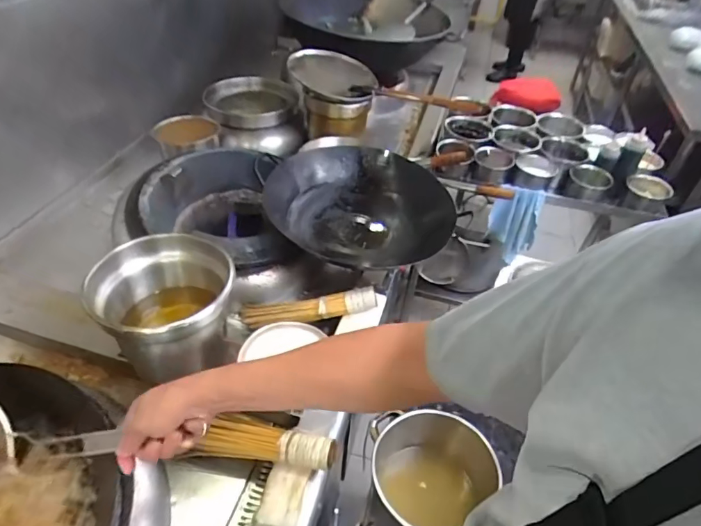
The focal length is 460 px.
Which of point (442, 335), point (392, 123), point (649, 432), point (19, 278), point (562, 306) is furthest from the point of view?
point (392, 123)

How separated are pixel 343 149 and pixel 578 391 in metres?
0.976

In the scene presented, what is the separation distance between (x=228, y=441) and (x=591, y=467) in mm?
630

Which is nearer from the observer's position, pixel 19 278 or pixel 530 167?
pixel 19 278

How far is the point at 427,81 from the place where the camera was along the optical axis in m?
1.970

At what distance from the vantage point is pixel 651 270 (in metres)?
0.257

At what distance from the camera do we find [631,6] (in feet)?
7.024

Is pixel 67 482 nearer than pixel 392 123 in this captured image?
Yes

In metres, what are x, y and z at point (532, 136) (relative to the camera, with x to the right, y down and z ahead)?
(0.543, -0.379, 1.371)

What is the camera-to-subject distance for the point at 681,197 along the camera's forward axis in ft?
5.128

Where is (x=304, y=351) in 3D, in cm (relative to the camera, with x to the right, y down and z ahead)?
(-5.2, 10.0, 51.9)

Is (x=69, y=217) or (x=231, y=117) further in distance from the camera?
(x=231, y=117)

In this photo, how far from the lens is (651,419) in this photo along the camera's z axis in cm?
21.8

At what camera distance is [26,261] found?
3.552ft

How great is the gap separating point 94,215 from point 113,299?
1.878 feet

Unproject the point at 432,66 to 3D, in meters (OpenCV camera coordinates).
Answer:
(0.332, -0.797, 1.863)

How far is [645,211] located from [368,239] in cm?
78.8

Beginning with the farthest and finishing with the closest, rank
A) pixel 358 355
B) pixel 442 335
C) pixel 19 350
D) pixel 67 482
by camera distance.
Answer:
pixel 19 350
pixel 67 482
pixel 358 355
pixel 442 335

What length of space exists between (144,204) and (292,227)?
378 mm

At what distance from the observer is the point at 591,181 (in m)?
1.279

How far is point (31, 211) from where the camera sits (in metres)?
1.186

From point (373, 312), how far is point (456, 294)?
78.1 cm

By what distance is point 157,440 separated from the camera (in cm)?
53.9
